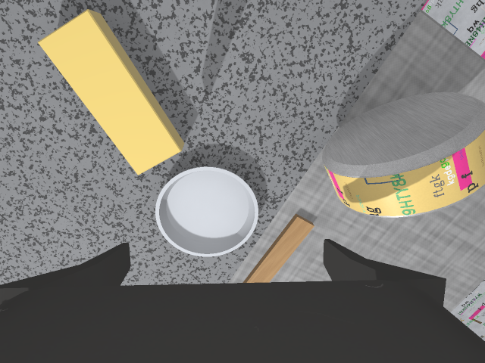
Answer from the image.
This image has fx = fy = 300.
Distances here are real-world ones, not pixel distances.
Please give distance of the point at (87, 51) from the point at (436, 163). 18.5 centimetres
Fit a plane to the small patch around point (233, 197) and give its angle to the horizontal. 0°
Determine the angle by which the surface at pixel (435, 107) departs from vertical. 0°
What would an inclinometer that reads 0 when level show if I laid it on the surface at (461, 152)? 7°
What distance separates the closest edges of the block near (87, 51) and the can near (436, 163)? 8.8 centimetres
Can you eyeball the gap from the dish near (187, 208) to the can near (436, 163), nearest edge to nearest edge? 5.3 centimetres
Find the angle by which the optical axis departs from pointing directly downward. 23°
